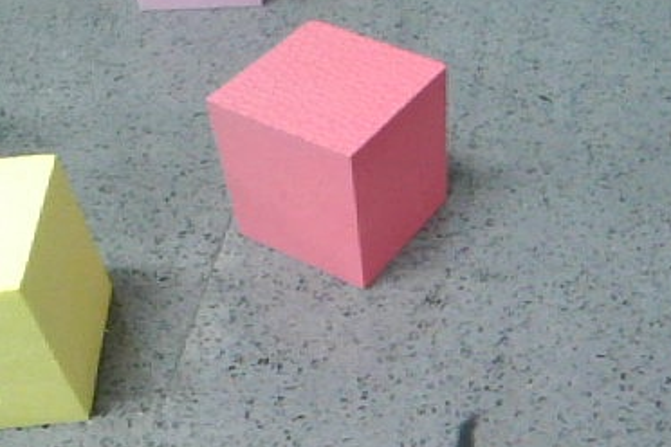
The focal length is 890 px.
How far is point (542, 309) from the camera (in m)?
0.317
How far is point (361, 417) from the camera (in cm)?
28.7
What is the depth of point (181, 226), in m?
0.349
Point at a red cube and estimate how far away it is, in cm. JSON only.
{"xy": [329, 127], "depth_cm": 29.0}
